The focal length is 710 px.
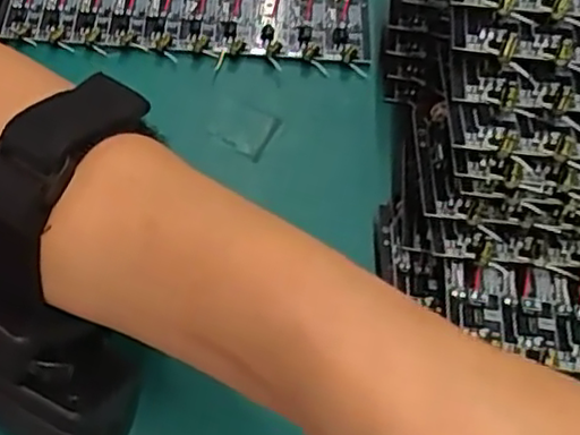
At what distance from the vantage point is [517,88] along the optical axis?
23.1 centimetres

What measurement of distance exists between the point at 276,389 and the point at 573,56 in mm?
145

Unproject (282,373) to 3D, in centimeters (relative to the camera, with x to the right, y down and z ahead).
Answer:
(-0.3, 3.0, 14.7)

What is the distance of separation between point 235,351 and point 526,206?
0.119m

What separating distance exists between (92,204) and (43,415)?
0.060 metres

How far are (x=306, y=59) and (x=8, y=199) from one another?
0.166 m

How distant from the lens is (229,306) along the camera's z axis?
0.152 meters

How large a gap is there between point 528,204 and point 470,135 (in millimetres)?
29

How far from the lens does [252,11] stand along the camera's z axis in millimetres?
316

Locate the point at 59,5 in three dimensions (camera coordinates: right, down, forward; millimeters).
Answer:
(-105, -97, 302)

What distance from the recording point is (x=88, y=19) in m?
0.301

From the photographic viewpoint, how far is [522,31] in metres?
0.228

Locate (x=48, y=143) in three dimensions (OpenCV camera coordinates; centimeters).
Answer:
(-6.3, -1.9, 17.6)

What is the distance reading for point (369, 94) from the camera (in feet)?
1.005

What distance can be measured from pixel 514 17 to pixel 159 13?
152mm

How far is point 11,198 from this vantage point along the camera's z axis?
177 millimetres

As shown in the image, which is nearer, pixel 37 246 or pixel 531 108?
pixel 37 246

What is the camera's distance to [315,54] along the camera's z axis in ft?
1.015

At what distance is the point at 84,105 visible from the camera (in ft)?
0.612
